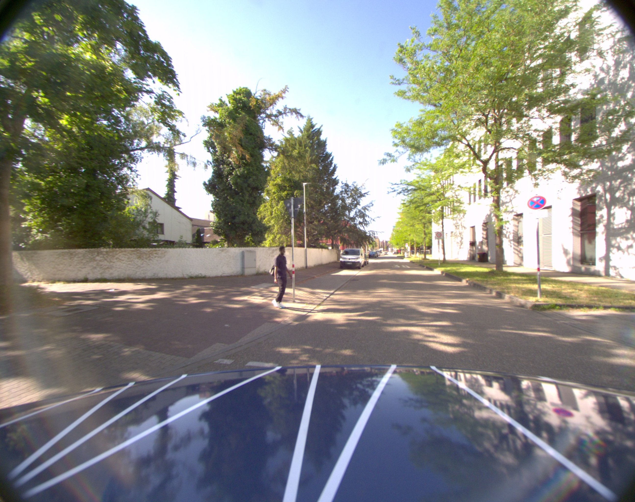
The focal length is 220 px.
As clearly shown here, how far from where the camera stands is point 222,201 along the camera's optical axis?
13.4 meters

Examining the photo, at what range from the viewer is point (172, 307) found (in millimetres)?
6481

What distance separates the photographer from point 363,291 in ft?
31.9

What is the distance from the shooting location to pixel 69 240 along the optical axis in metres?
11.5

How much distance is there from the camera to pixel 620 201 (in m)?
10.1

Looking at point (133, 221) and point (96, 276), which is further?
point (133, 221)

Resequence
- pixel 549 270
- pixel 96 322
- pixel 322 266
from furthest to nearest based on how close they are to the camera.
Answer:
pixel 322 266
pixel 549 270
pixel 96 322

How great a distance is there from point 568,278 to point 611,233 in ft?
8.58

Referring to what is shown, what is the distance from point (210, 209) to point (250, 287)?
21.9ft

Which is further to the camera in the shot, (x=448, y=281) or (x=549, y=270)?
(x=549, y=270)

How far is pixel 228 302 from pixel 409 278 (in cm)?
1032

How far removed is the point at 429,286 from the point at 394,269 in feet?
32.8

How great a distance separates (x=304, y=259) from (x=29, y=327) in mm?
14803

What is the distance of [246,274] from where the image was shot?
507 inches

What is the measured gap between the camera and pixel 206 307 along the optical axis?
6.53 metres

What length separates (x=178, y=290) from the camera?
29.7ft

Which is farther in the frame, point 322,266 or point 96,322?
point 322,266

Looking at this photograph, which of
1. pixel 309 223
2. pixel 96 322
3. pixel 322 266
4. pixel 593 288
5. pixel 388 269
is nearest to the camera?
pixel 96 322

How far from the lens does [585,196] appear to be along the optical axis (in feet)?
38.9

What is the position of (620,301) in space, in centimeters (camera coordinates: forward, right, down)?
(645, 872, 137)

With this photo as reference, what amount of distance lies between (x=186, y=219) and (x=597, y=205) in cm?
3511

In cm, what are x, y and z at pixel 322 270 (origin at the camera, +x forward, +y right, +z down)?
(1821, 28, 138)

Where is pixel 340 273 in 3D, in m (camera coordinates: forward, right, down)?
(17.57, 1.73, 1.57)
